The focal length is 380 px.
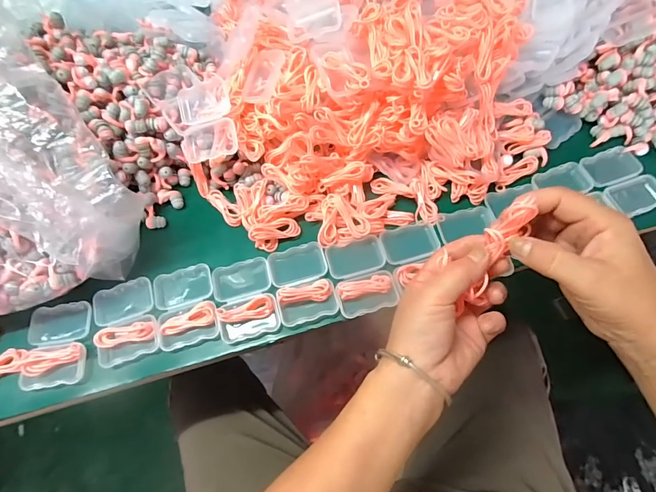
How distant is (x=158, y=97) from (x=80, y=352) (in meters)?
0.267

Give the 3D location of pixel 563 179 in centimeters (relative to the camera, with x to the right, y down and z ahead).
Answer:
(25.0, -7.0, 40.9)

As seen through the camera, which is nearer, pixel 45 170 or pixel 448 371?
pixel 448 371

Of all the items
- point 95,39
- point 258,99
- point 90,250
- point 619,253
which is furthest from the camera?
point 95,39

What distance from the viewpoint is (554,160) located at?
1.356ft

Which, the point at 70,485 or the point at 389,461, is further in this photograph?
the point at 70,485

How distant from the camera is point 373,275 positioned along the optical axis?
36.6 centimetres

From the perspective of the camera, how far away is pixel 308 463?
267 millimetres

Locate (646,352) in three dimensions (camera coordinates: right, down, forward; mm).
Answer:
(206, 69, 248)

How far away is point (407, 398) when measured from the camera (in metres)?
0.259

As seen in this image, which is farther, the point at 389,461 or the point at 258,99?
the point at 258,99

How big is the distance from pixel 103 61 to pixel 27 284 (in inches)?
9.51

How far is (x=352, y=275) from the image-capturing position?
368 millimetres

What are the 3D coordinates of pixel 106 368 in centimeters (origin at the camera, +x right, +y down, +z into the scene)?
(-20.1, 11.1, 34.7)

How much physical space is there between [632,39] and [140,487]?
1.321 m

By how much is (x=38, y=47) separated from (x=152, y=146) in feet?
0.568

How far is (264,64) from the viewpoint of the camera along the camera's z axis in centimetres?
39.7

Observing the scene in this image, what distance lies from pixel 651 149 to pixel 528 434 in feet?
1.124

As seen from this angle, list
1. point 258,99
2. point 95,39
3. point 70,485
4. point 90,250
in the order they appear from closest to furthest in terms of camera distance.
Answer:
point 90,250
point 258,99
point 95,39
point 70,485

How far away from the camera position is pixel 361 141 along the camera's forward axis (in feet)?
1.250

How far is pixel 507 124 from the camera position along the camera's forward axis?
1.410 ft

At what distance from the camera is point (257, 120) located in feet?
1.281

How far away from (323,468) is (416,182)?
0.274m
